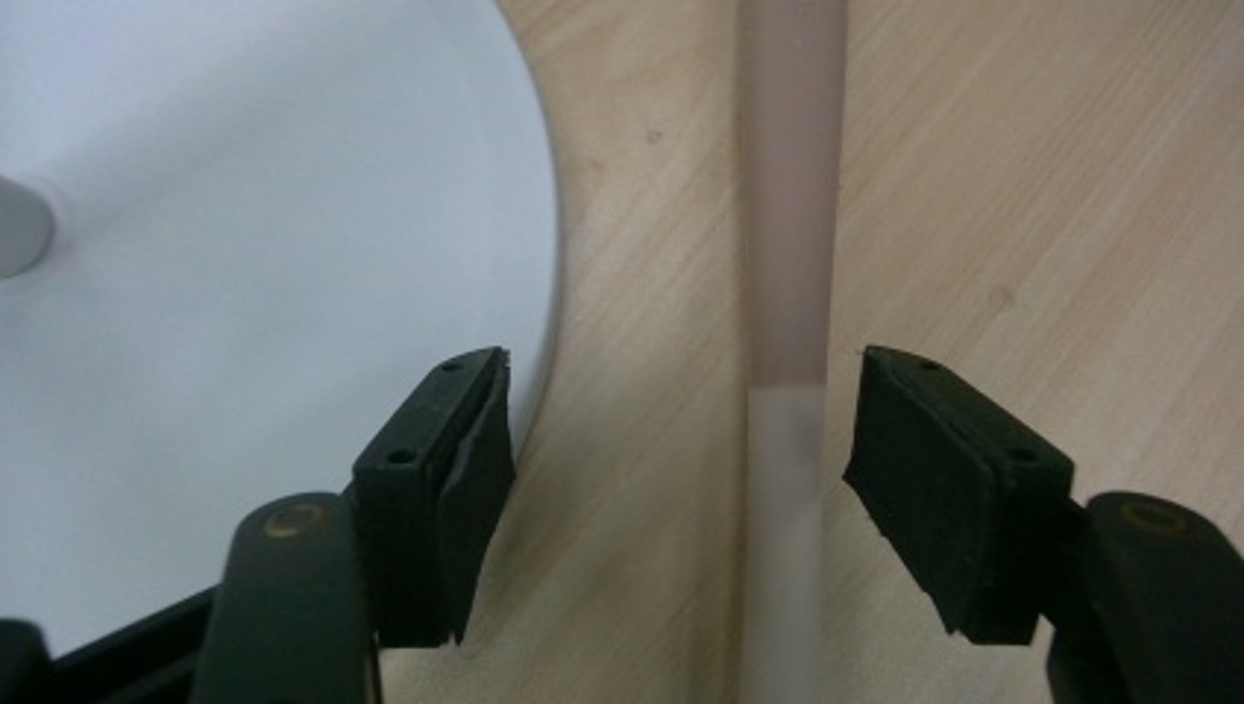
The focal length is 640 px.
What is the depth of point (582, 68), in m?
0.140
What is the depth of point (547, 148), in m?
0.124
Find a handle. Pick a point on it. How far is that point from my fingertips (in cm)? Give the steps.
Where the fingertips would meet: at (680, 388), depth: about 11.2 cm
Handle: at (790, 265), depth: about 13.4 cm
Ahead = object depth - fingertip depth = 13.4 - 11.2 = 2.2 cm
Right of the fingertips: about 2.6 cm
Down from the fingertips: about -2.5 cm
Distance = sqrt(ahead^2 + right^2 + down^2) = sqrt(2.2^2 + 2.6^2 + (-2.5)^2) = 4.2 cm
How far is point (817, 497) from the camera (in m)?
0.126
